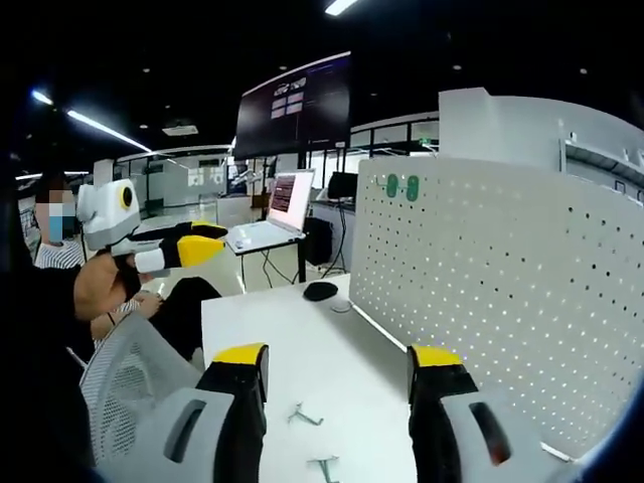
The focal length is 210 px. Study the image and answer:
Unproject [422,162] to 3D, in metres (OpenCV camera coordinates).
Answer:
(0.145, -0.139, 0.310)

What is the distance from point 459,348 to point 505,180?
0.858 ft

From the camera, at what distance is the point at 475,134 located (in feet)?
6.609

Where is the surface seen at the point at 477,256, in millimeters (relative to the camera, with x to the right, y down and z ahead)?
(198, 13, 246)

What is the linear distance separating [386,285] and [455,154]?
8.976 feet

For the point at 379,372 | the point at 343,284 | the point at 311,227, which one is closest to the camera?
the point at 379,372

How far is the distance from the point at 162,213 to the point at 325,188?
4.544 metres

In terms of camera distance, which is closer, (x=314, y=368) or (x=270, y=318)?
(x=314, y=368)

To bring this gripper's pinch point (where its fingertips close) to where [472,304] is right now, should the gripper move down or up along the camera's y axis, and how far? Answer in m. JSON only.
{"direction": "down", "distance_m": 0.029}

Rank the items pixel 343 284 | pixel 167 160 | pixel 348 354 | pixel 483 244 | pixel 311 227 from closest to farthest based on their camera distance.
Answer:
1. pixel 483 244
2. pixel 348 354
3. pixel 343 284
4. pixel 311 227
5. pixel 167 160

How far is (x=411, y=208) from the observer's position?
34.8cm

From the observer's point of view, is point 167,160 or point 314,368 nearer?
point 314,368

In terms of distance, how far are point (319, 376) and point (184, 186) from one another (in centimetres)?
587.0

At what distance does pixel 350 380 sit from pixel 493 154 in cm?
285.6

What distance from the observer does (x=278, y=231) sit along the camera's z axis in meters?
0.808

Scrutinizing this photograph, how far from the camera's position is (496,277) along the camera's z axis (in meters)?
0.221

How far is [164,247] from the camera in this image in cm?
15.7

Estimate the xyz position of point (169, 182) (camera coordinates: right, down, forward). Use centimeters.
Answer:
(-429.5, -167.7, 413.5)

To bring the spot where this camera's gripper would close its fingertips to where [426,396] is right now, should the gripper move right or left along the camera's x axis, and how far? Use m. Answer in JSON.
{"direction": "right", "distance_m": 0.022}

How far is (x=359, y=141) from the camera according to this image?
4515 millimetres

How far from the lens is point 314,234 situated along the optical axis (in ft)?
8.785

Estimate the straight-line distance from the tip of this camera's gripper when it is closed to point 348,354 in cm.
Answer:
29.7

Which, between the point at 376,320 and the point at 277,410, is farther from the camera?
the point at 376,320

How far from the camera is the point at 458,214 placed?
0.267 metres

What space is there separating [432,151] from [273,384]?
407.5cm

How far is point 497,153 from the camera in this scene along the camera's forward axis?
6.083 feet

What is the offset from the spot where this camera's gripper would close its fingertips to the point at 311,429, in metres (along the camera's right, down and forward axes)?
(-0.044, 0.205, 0.091)
